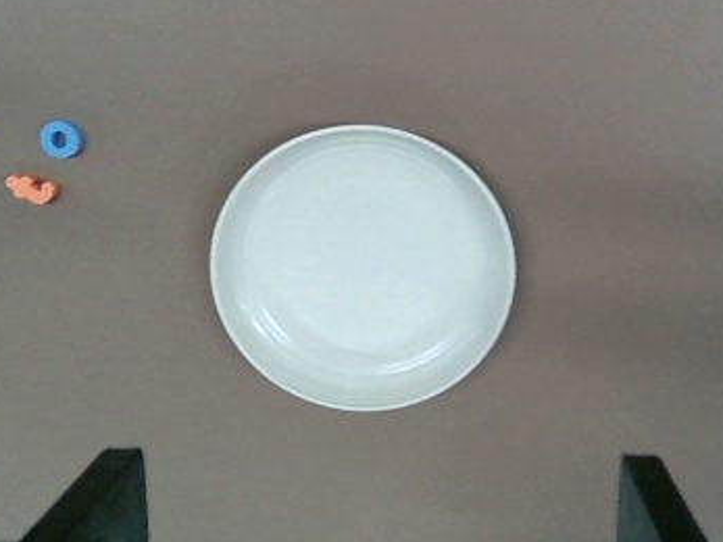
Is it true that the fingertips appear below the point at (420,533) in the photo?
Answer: no
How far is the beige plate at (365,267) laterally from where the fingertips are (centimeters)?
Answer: 4 left
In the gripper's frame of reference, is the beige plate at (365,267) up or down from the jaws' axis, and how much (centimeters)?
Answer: 4 down
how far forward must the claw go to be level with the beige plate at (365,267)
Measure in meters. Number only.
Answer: 0.38
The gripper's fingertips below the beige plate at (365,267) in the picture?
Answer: yes
